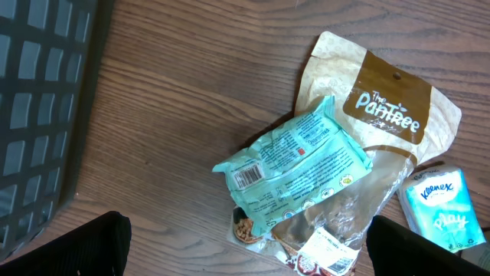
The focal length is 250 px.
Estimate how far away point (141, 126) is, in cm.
27.4
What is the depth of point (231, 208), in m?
0.276
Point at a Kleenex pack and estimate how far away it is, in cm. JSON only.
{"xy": [432, 192], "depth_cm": 22.1}
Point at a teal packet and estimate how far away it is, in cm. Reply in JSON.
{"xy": [305, 160], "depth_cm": 21.4}
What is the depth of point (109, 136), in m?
0.280
